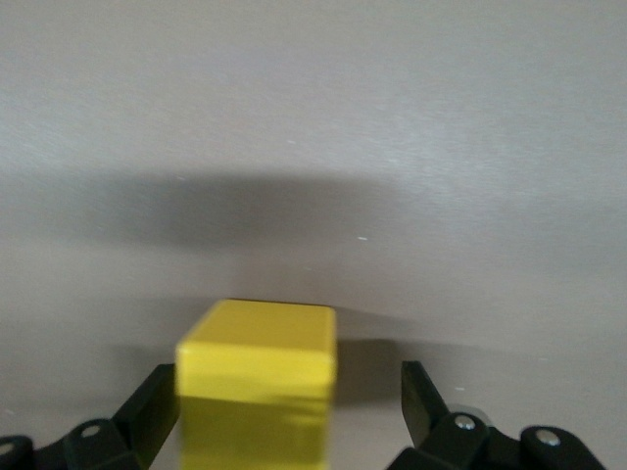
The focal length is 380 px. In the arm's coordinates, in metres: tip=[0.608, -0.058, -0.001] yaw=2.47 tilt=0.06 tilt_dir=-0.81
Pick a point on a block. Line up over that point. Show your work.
Block: pixel (258, 361)
Going straight down, the gripper lands at: (290, 374)
Offset right in the picture ≈ -0.005 m
Offset up in the picture ≈ 0.024 m
Picture right, in the arm's axes = (cos(yaw), sin(yaw)) = (cos(2.47), sin(2.47)) = (-0.783, 0.622)
Picture up, in the arm's axes = (-sin(yaw), cos(yaw)) = (-0.622, -0.783)
Move = offset right * picture right + offset up * picture up = -0.005 * (-0.783, 0.622) + 0.024 * (-0.622, -0.783) = (-0.011, -0.022) m
Goal = tip + move = (0.608, -0.058) + (-0.011, -0.022) = (0.597, -0.080) m
Length of the move = sqrt((-0.011)^2 + (-0.022)^2) = 0.025 m
Lined up to begin with (within 0.02 m)? 0.025 >= 0.02, so no
